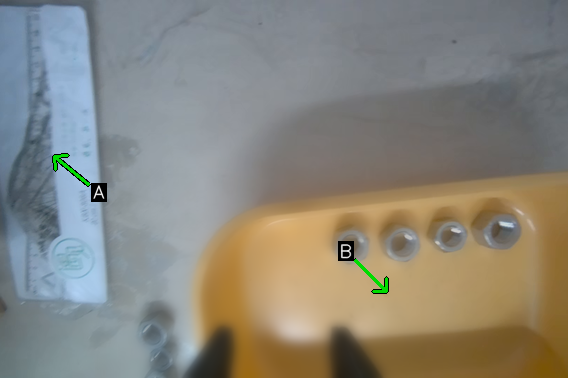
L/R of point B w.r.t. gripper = right
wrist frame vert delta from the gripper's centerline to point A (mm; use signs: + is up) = +40
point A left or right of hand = left
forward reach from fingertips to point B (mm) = 77
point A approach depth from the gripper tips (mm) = 117
